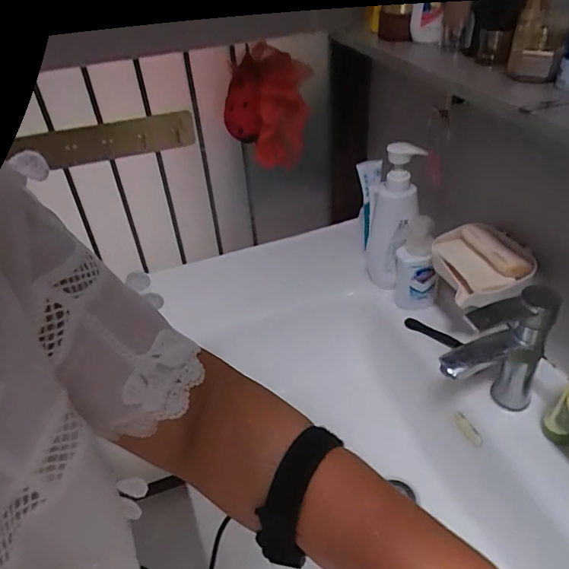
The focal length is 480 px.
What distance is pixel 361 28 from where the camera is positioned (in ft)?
2.057

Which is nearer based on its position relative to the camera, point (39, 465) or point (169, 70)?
point (39, 465)

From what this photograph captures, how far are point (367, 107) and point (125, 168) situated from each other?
429 millimetres

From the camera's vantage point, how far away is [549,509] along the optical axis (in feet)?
1.832

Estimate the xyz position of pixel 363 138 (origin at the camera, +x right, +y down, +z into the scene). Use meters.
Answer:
(0.142, -0.263, 0.864)

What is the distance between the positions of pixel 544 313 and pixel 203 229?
593 millimetres

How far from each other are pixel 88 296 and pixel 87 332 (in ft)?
0.063

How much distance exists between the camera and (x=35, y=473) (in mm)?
225

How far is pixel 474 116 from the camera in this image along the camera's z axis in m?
0.527

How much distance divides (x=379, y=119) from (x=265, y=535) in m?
0.663

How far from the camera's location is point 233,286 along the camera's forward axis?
0.914 meters

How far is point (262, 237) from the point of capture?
0.966 m

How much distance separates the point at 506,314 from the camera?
528 millimetres

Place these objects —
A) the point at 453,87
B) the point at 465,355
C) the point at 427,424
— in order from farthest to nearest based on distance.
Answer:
the point at 427,424, the point at 465,355, the point at 453,87

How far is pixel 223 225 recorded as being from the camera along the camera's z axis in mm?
912

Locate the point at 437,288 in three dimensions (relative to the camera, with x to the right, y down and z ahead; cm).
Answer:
(23.2, 0.6, 72.9)

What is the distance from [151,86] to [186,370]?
60.9 cm

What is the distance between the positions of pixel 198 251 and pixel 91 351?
2.188 ft

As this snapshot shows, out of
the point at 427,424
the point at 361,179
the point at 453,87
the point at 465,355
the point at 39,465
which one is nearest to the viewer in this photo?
the point at 39,465

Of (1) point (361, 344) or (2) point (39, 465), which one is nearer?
(2) point (39, 465)

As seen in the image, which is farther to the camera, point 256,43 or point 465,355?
point 256,43

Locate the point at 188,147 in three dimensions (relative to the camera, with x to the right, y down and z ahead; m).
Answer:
(-0.164, -0.234, 0.815)

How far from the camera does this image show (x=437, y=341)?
720 mm
